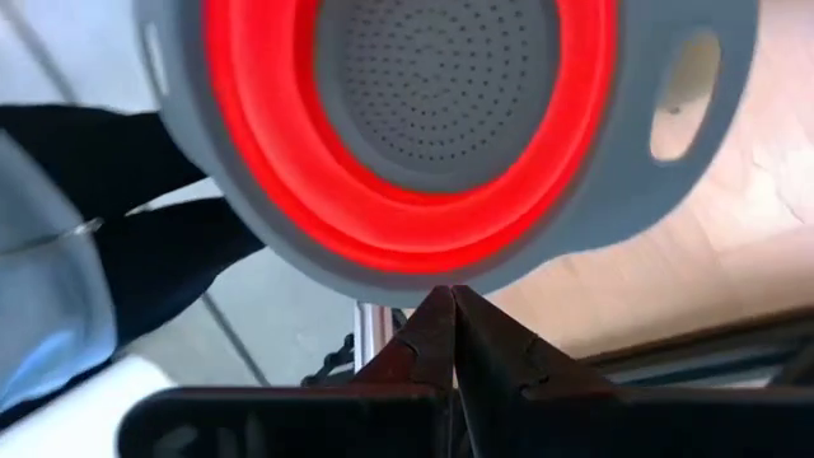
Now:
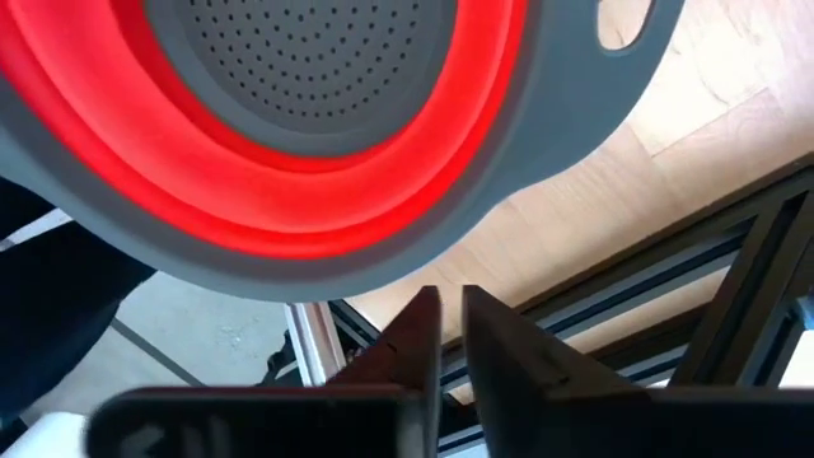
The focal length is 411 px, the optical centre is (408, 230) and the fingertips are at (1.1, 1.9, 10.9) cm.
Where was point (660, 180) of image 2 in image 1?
[724, 277]
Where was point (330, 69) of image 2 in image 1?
[440, 123]
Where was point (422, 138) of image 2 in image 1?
[503, 192]
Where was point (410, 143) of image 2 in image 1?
[492, 195]
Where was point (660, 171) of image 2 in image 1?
[725, 269]
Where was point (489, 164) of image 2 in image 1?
[552, 224]
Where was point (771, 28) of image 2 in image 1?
out of view
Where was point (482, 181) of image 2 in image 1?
[543, 237]
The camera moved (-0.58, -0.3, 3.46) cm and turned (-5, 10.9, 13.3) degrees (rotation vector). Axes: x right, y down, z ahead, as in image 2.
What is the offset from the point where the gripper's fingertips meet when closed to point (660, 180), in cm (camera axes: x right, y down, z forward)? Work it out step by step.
Match in image 1: (724, 277)
Lens distortion: small
Without the rotation = (724, 277) rotated by (5, -10.9, -13.3) degrees = (613, 181)
Parallax in x = 613 − 660 = -47 px
Pixels from centre = 613 − 408 = 205 px
Depth = (focal length × move right − pixels from centre × move ahead) ÷ parallax = (411 × (-0.58) − 205 × 3.46) ÷ (-47) = (-238.38 − 709.3) ÷ (-47) = -947.68 ÷ (-47) = 20.2 cm
Right of the camera ≈ 12.6 cm
Down from the camera ≈ -2.5 cm
From the fingertips = (right, down, depth) − fingertips = (12.6, -2.5, 20.2) − (1.1, 1.9, 10.9) = (11.5, -4.4, 9.3) cm
Would closing now pinch that exact spot? no
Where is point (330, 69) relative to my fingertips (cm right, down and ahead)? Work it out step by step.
Match in image 1: (440, 123)
Lens distortion: small
Without the rotation = (440, 123) rotated by (5, -10.9, -13.3) degrees = (331, 87)
Parallax in y = 87 − 69 = 18 px
Pixels from centre = 87 − 230 = -143 px
Depth = (focal length × move down − pixels from centre × move ahead) ÷ parallax = (411 × (-0.3) − (-143) × 3.46) ÷ 18 = (-123.3 − (-494.78)) ÷ 18 = 371.48 ÷ 18 = 20.6 cm
Right of the camera = (x − centre x) × depth ÷ focal length = (330 − 408) × 20.6 ÷ 411 = -3.9 cm
Down from the camera = (y − centre y) × depth ÷ focal length = (69 − 230) × 20.6 ÷ 411 = -8.1 cm
From the fingertips = (right, down, depth) − fingertips = (-3.9, -8.1, 20.6) − (1.1, 1.9, 10.9) = (-5.0, -10.0, 9.7) cm
Would closing now pinch that exact spot? no
